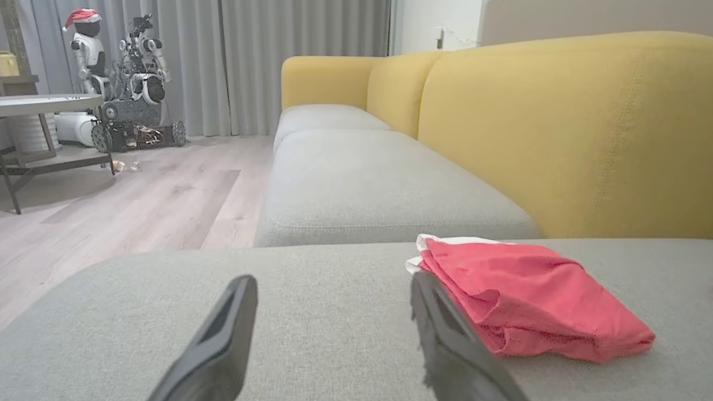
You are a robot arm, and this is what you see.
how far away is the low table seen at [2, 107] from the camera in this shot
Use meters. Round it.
Approx. 1.6 m

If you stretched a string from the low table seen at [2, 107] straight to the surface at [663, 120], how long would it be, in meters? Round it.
Approx. 2.2 m

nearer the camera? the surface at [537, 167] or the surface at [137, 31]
The surface at [537, 167]

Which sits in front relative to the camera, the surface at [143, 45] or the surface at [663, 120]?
The surface at [663, 120]

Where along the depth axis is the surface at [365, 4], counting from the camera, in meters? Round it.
Approx. 3.6 m

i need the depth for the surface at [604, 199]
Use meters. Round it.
Approx. 0.7 m

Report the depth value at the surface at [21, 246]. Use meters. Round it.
Approx. 1.3 m

